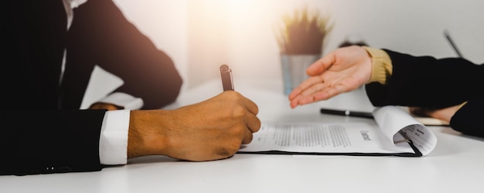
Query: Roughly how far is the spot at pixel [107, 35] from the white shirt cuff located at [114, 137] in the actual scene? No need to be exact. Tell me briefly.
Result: About 2 ft, straight-line.
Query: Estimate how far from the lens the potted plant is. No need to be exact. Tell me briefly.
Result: Close to 5 ft.
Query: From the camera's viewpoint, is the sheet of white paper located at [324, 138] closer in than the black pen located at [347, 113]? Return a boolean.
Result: true
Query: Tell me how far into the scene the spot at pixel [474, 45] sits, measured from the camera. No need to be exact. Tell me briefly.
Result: The camera is 5 ft from the spot at pixel [474, 45].
